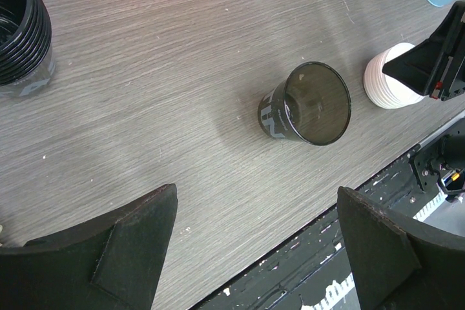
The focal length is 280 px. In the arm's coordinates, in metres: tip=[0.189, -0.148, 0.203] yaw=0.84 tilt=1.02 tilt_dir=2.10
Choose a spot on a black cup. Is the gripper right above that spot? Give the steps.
Black cup: at (303, 112)
Spot straight below the gripper: (184, 183)
Gap right in the image ≈ 0.147 m
Gap up in the image ≈ 0.091 m
Image right, in the arm's axes = (cos(yaw), sin(yaw)) = (cos(0.84), sin(0.84)) = (0.667, 0.745)
Image up, in the arm's axes = (-sin(yaw), cos(yaw)) = (-0.745, 0.667)
Move = gap right · image right + gap up · image up = 0.147 · (0.667, 0.745) + 0.091 · (-0.745, 0.667) = (0.030, 0.170) m
Goal = tip + move = (0.189, -0.148) + (0.030, 0.170) = (0.219, 0.022) m
Length of the move = √(0.030² + 0.170²) = 0.173 m
Lined up (within 0.02 m)? 0.173 ≥ 0.02, so no
